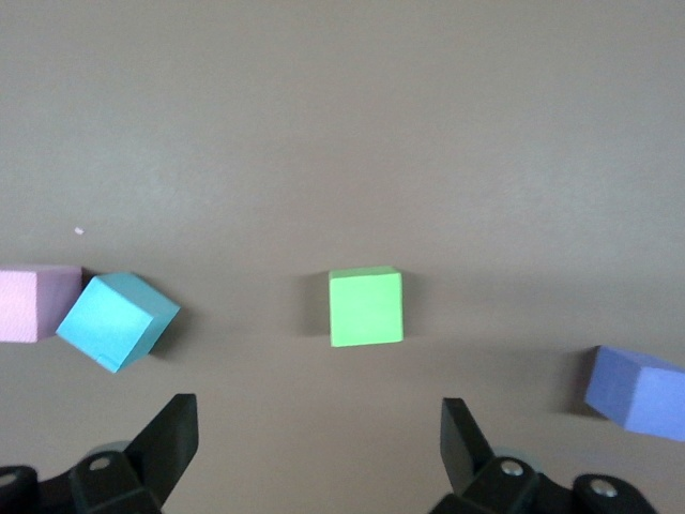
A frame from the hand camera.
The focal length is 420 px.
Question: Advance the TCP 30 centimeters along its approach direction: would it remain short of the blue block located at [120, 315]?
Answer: no

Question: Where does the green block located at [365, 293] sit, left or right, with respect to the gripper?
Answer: right

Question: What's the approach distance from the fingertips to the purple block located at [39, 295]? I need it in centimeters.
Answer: 18.2

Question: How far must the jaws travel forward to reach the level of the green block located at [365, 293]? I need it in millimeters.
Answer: 187

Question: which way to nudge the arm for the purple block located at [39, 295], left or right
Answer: left

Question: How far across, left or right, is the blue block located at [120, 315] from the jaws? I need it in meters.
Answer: left by 0.180

